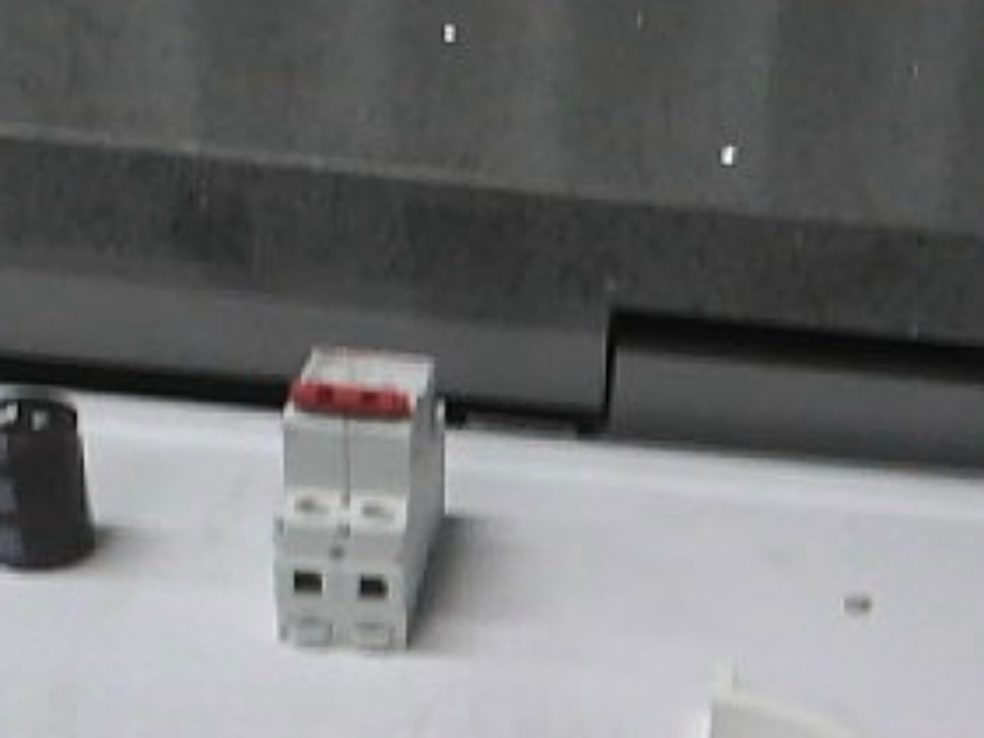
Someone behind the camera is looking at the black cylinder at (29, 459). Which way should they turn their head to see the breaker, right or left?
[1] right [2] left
[1] right
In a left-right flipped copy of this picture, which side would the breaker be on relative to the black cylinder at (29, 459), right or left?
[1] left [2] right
[1] left
